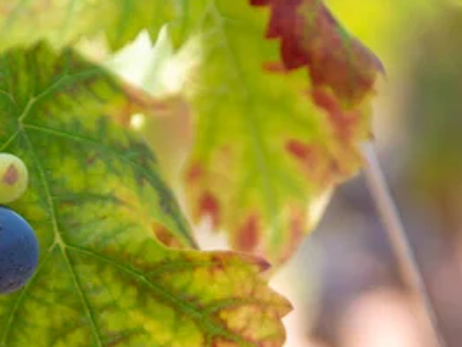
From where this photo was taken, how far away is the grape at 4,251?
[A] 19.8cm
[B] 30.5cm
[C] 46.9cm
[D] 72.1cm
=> [B]
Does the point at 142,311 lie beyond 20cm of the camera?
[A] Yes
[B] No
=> [A]
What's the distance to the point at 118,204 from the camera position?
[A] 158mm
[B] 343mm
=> [B]
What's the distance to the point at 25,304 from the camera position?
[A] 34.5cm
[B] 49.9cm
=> [A]
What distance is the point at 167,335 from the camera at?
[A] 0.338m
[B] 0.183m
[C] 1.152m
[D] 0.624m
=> [A]
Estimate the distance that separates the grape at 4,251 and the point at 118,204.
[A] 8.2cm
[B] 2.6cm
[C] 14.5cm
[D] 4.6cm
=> [D]
